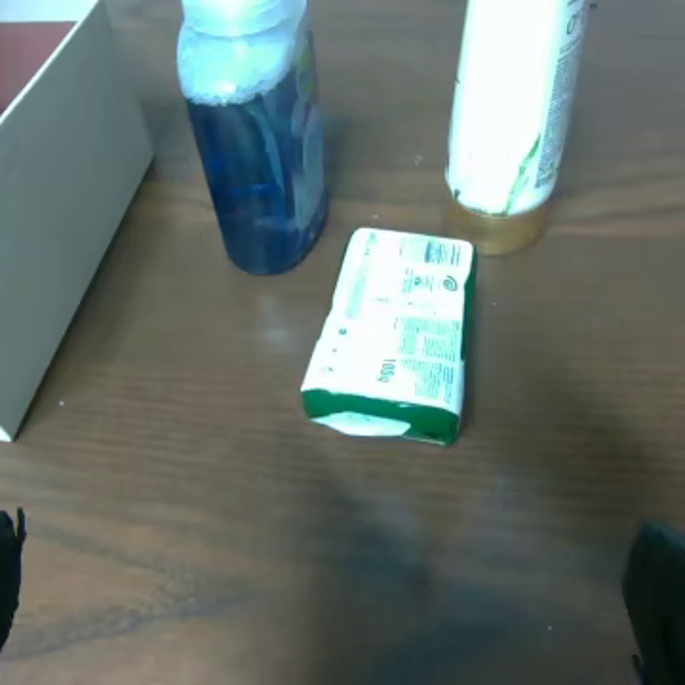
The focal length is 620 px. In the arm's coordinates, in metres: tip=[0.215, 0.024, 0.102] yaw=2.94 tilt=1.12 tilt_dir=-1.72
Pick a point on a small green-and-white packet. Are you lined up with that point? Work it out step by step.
Small green-and-white packet: at (394, 332)
Where the gripper would land if it went straight down: below the image
Error right in the image ≈ 0.020 m
Error up in the image ≈ 0.114 m
Image right, in the arm's axes = (cos(yaw), sin(yaw)) = (cos(2.94), sin(2.94)) = (-0.980, 0.200)
Image up, in the arm's axes = (-sin(yaw), cos(yaw)) = (-0.200, -0.980)
Move = error right * image right + error up * image up = 0.020 * (-0.980, 0.200) + 0.114 * (-0.200, -0.980) = (-0.042, -0.108) m
New position = tip + move = (0.215, 0.024) + (-0.042, -0.108) = (0.173, -0.084) m
Distance to move = sqrt((-0.042)^2 + (-0.108)^2) = 0.116 m
Lined up (within 0.02 m)? 0.116 >= 0.02, so no
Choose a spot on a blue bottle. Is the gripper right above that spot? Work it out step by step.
Blue bottle: at (257, 153)
Where the gripper would land if it went straight down: below the image
Error right in the image ≈ -0.028 m
Error up in the image ≈ 0.174 m
Image right, in the arm's axes = (cos(yaw), sin(yaw)) = (cos(2.94), sin(2.94)) = (-0.980, 0.200)
Image up, in the arm's axes = (-sin(yaw), cos(yaw)) = (-0.200, -0.980)
Move = error right * image right + error up * image up = -0.028 * (-0.980, 0.200) + 0.174 * (-0.200, -0.980) = (-0.007, -0.176) m
New position = tip + move = (0.215, 0.024) + (-0.007, -0.176) = (0.208, -0.152) m
Distance to move = sqrt((-0.007)^2 + (-0.176)^2) = 0.176 m
Lined up (within 0.02 m)? 0.176 >= 0.02, so no
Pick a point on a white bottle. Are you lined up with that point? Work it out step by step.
White bottle: at (514, 96)
Where the gripper would land if it went straight down: below the image
Error right in the image ≈ 0.069 m
Error up in the image ≈ 0.182 m
Image right, in the arm's axes = (cos(yaw), sin(yaw)) = (cos(2.94), sin(2.94)) = (-0.980, 0.200)
Image up, in the arm's axes = (-sin(yaw), cos(yaw)) = (-0.200, -0.980)
Move = error right * image right + error up * image up = 0.069 * (-0.980, 0.200) + 0.182 * (-0.200, -0.980) = (-0.104, -0.165) m
New position = tip + move = (0.215, 0.024) + (-0.104, -0.165) = (0.111, -0.141) m
Distance to move = sqrt((-0.104)^2 + (-0.165)^2) = 0.195 m
Lined up (within 0.02 m)? 0.195 >= 0.02, so no
